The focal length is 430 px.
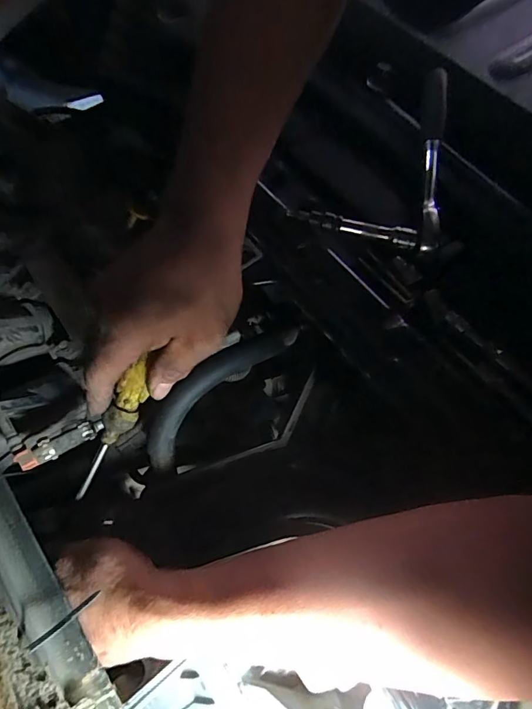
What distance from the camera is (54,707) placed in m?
0.19

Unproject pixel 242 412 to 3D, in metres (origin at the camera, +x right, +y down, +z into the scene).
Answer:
(-0.029, 0.071, 0.524)

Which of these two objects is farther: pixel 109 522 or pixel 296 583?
pixel 109 522

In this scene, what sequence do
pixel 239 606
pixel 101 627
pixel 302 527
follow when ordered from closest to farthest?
pixel 239 606, pixel 101 627, pixel 302 527

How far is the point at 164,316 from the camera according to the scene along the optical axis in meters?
0.25

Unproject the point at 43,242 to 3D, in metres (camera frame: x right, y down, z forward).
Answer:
(-0.220, -0.111, 0.420)

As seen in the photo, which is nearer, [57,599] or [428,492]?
[57,599]

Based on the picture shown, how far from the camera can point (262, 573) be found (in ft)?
0.82

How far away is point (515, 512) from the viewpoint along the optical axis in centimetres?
23.3

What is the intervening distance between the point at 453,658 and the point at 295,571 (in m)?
0.09

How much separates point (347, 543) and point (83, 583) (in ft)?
0.55

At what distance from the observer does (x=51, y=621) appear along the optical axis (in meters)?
0.24

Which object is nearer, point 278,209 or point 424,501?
point 424,501

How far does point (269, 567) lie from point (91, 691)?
115 mm

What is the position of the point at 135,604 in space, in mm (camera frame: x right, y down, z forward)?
(-76, 146, 248)

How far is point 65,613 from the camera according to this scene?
0.25m

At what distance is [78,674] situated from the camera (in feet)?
0.77

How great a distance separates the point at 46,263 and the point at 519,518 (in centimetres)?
44.0

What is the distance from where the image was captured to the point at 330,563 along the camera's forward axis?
9.59 inches

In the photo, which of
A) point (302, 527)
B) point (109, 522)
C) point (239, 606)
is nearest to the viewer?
point (239, 606)

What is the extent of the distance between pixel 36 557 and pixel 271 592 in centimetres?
14.9

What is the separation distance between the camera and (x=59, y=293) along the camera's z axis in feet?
1.35

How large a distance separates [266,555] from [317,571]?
0.126ft
